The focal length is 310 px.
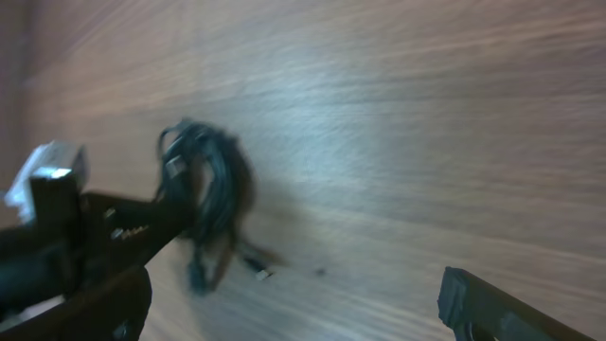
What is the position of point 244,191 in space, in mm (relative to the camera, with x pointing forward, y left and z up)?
(239, 43, -17)

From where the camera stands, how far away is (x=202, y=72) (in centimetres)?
27.6

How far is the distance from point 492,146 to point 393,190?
2.04 inches

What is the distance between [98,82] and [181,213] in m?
0.286

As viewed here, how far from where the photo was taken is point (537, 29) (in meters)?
0.132

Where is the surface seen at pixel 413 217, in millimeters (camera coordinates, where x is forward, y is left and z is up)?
(161, -59, -25)

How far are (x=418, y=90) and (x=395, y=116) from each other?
0.017 meters

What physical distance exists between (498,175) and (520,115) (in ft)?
0.092

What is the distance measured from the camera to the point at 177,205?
26.8 centimetres

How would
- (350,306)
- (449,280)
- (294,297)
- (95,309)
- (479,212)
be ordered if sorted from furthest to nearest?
(294,297)
(350,306)
(479,212)
(449,280)
(95,309)

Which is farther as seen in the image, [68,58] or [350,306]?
[68,58]

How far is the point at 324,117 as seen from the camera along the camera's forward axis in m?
0.196

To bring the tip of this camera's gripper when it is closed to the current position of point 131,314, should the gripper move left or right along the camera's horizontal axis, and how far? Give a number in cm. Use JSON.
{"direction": "left", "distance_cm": 4.6}

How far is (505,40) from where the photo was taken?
139mm

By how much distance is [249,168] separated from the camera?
0.773 feet

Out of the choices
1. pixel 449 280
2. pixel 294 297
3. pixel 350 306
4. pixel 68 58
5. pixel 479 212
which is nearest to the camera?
pixel 449 280

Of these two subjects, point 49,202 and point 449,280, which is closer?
point 449,280

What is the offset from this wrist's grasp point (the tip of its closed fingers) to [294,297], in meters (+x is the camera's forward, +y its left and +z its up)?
(0.111, 0.003, -0.051)

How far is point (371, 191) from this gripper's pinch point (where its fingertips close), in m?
0.093

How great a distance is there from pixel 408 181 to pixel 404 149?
1.7 cm

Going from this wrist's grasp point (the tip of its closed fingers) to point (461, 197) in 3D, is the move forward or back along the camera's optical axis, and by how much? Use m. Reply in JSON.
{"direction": "forward", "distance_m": 0.053}

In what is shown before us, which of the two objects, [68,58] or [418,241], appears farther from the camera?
[68,58]

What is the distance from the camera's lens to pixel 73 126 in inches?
18.72

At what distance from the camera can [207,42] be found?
27.3cm

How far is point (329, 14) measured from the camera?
196 millimetres

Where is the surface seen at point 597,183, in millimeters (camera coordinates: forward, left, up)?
(119, -116, -5)

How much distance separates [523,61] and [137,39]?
37.5 cm
